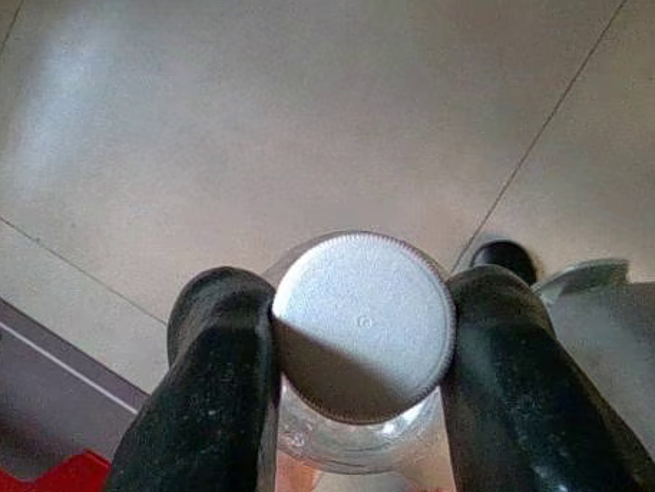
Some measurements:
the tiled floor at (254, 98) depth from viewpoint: 66 cm.
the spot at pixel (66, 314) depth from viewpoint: 73 cm.
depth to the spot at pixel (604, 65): 60 cm.
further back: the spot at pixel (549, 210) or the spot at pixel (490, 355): The spot at pixel (549, 210).
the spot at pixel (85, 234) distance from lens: 72 cm.
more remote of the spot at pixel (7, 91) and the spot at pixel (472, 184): The spot at pixel (7, 91).
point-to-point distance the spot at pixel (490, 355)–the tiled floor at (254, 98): 62 cm.
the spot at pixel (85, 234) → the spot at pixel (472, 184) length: 47 cm.
